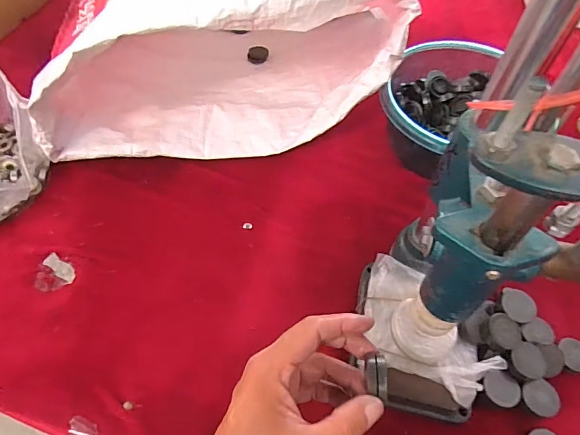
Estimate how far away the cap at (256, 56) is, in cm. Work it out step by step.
Opposite edges: (247, 55), (268, 55)
Real size ≈ 3.6 cm
Size in the image = 268 - 247 = 21 px
Focal length ≈ 410 px
Distance = focal length · real size / size in the image = 410 · 3.6 / 21 = 70.3 cm
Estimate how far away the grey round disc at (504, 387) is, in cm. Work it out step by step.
Opposite edges: (483, 389), (520, 389)
Real size ≈ 3.4 cm
Size in the image = 520 - 483 = 37 px
Distance = focal length · real size / size in the image = 410 · 3.4 / 37 = 37.7 cm
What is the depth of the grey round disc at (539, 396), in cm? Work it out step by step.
Opposite edges: (522, 398), (560, 398)
Real size ≈ 3.4 cm
Size in the image = 560 - 522 = 38 px
Distance = focal length · real size / size in the image = 410 · 3.4 / 38 = 36.7 cm
